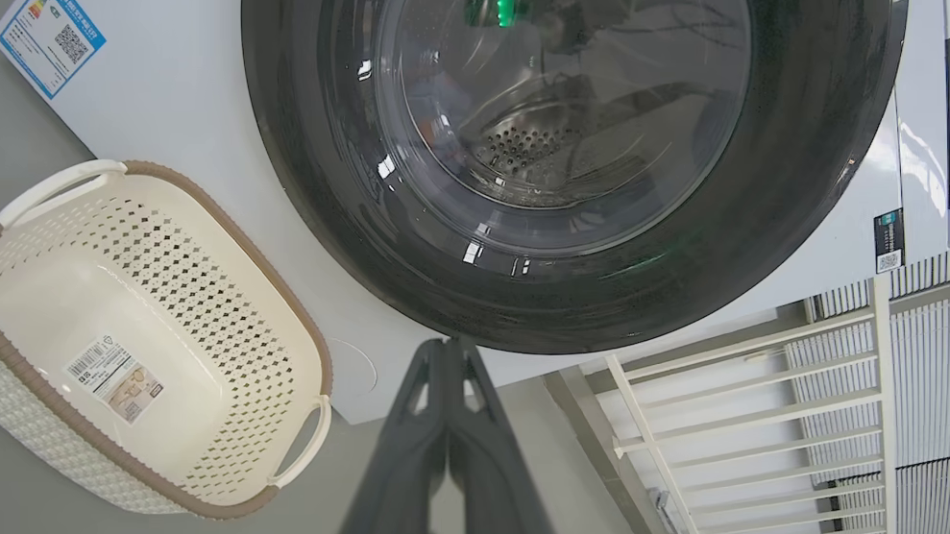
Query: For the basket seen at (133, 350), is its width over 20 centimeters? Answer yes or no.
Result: Yes
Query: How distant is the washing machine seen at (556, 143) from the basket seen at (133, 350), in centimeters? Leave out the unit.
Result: 44.7
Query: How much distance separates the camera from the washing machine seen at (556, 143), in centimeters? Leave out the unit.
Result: 41.1
